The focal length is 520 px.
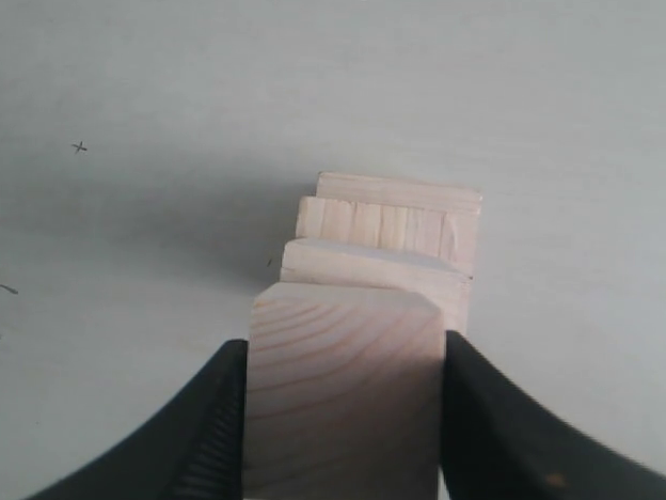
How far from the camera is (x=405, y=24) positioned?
0.324 meters

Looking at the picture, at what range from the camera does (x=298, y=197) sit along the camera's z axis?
1.094ft

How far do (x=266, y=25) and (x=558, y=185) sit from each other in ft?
0.681

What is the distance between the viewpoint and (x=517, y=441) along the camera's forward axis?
76 millimetres

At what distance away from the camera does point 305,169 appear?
332 mm

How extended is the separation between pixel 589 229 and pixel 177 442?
0.994 ft

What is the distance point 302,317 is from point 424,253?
0.312 feet

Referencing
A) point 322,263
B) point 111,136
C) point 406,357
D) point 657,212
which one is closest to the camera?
point 406,357

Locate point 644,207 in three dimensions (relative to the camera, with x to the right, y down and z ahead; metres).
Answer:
(0.186, -0.025, 0.318)

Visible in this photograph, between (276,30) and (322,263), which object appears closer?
(322,263)

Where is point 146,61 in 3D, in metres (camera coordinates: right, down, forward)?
(-0.121, -0.122, 0.339)

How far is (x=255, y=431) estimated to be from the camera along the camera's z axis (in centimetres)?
10.5

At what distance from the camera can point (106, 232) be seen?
13.63 inches

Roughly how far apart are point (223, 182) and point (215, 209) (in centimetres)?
1.9

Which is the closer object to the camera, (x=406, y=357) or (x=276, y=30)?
(x=406, y=357)

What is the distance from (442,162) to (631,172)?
11.1 centimetres

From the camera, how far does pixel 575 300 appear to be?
32.3 cm

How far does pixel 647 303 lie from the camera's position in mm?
320

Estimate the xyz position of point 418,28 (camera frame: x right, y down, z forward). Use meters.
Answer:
(0.053, -0.137, 0.323)

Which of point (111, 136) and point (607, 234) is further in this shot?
point (111, 136)

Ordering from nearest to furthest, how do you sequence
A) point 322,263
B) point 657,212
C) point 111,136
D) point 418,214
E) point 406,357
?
1. point 406,357
2. point 322,263
3. point 418,214
4. point 657,212
5. point 111,136

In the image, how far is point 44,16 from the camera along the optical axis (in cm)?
34.5

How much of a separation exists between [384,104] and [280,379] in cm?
25.4
